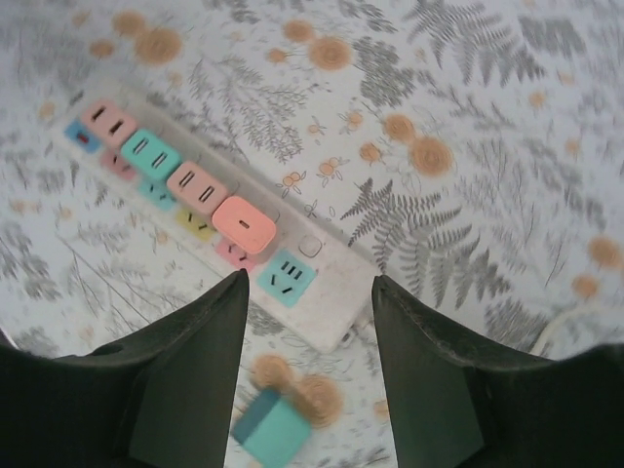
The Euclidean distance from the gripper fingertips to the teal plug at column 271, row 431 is 17 cm.
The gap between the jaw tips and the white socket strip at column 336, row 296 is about 15 cm.
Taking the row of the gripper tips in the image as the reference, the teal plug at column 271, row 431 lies below it.
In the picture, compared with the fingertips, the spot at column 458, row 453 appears lower.
